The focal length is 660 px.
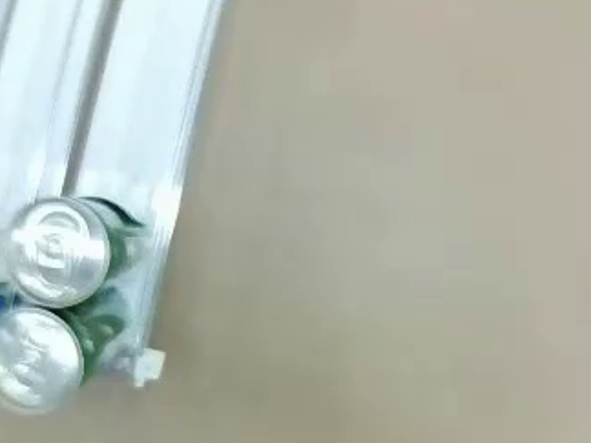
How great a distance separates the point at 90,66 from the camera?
42.9 cm

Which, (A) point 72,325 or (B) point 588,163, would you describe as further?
(B) point 588,163

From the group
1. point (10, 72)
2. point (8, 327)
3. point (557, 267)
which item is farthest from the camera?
point (557, 267)

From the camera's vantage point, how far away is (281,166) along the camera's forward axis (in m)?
0.44

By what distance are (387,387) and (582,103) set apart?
25.1 cm

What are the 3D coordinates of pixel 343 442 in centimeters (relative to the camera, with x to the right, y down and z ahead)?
(3.6, 15.1, 44.1)

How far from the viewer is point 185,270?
436mm

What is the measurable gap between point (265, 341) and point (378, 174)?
0.445 ft

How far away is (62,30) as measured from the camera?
16.83 inches

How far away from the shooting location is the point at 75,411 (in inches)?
16.95

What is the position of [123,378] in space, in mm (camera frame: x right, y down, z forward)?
(-117, 106, 433)

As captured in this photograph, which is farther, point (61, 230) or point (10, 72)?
point (10, 72)

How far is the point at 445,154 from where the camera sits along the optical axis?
1.472ft

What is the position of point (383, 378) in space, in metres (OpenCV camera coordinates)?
(0.062, 0.106, 0.444)

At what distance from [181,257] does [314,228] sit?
0.09 metres

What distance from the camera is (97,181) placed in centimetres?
42.6

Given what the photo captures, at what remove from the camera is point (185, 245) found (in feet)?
1.43

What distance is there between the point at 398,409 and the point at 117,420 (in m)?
0.20

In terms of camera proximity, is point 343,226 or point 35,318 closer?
point 35,318

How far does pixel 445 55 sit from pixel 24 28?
291 mm

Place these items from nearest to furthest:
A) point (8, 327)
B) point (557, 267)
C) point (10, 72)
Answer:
1. point (8, 327)
2. point (10, 72)
3. point (557, 267)

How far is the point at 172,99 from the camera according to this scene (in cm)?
43.2

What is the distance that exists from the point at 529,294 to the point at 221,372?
0.22 metres
